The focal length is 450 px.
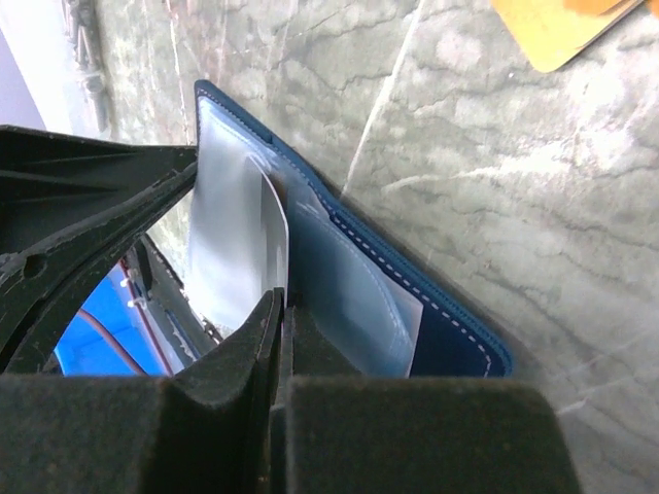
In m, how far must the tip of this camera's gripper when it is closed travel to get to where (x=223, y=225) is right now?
0.06

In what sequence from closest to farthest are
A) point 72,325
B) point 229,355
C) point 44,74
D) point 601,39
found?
point 601,39 → point 229,355 → point 44,74 → point 72,325

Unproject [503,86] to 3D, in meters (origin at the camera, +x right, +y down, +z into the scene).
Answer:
(0.031, -0.029, 0.081)

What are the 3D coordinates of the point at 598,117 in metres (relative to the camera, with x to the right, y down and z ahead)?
(0.041, -0.020, 0.071)

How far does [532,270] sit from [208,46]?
0.471ft

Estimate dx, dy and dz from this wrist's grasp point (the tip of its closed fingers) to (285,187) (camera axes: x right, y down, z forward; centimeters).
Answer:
(0.0, -3.8, 0.0)

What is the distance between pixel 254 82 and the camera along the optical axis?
151 millimetres

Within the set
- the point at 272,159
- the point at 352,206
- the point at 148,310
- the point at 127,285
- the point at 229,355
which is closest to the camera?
the point at 229,355

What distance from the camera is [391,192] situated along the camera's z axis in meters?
0.12

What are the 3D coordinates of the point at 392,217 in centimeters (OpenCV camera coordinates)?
(1.6, -0.8, 11.8)

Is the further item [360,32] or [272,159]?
[272,159]

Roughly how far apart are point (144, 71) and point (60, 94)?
4.67 inches

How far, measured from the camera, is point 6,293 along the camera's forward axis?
13.0cm

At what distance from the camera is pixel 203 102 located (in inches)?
6.90

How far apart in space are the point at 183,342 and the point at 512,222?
0.35m

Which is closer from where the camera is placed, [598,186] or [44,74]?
[598,186]

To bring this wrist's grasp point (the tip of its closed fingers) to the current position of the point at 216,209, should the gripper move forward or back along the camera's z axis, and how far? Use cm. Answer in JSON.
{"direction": "forward", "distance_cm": 3.9}

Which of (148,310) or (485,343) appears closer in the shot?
(485,343)

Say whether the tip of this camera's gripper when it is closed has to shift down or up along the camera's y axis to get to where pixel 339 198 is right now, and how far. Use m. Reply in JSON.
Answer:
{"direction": "up", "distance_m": 0.032}

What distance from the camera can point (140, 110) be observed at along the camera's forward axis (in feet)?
0.91

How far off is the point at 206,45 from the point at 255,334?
0.409 feet

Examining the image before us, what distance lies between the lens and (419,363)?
12.0 cm

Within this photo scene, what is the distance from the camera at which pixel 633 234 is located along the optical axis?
73 millimetres

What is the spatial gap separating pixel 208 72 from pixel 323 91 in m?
0.08

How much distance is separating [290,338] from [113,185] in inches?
4.44

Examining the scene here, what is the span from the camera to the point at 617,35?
6.5 centimetres

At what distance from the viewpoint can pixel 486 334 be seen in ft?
0.34
